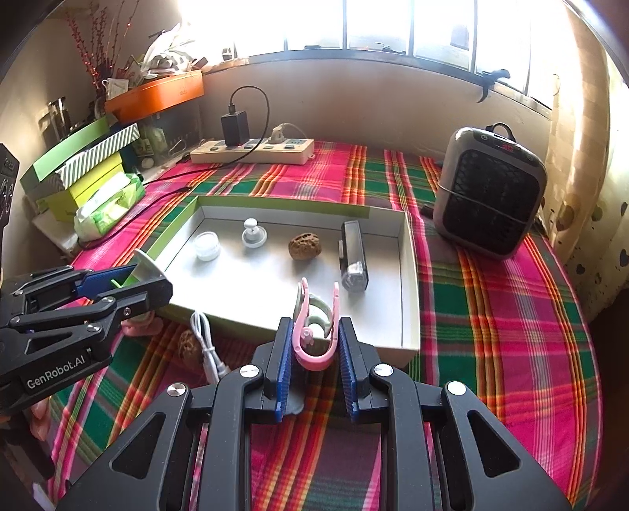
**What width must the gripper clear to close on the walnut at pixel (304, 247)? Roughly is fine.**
about 29 mm

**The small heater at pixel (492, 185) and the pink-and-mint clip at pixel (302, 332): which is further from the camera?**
the small heater

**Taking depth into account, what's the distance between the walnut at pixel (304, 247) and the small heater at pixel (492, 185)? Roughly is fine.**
about 192 mm

